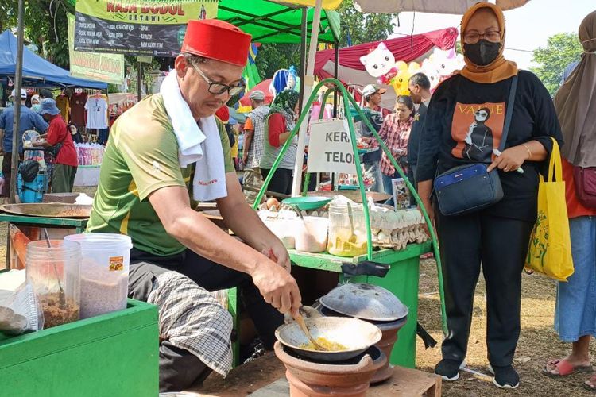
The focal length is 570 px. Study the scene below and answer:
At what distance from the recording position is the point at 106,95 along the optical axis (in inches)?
656

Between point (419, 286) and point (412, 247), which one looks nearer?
point (412, 247)

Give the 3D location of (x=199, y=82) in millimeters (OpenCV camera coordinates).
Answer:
(-368, -430, 2107)

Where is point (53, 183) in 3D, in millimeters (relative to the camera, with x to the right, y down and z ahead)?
(-3863, -245, 8953)

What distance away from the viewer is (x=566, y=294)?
3268mm

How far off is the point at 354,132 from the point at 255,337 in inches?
48.1

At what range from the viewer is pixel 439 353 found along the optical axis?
3.81m

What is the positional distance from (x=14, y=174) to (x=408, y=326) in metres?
4.44

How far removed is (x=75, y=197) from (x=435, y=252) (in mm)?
2878

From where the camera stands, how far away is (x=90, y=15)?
21.1 ft

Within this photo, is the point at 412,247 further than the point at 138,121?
Yes

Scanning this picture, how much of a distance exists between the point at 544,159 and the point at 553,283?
3317 mm

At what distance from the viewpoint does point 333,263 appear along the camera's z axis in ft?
8.30

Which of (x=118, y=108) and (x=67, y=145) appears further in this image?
(x=118, y=108)

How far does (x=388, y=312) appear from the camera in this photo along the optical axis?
81.9 inches

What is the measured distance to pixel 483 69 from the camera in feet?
9.94

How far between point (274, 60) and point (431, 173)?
24993 mm

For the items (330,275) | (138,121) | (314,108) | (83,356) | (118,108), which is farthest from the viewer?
(118,108)

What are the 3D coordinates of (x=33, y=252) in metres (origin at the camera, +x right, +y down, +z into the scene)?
(-0.63, 0.13, 1.34)

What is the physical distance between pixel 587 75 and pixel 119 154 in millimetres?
2542

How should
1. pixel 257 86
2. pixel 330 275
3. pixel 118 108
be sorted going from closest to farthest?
pixel 330 275 → pixel 257 86 → pixel 118 108

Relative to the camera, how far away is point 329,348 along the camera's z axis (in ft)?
5.93

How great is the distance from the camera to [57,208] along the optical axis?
3465 millimetres
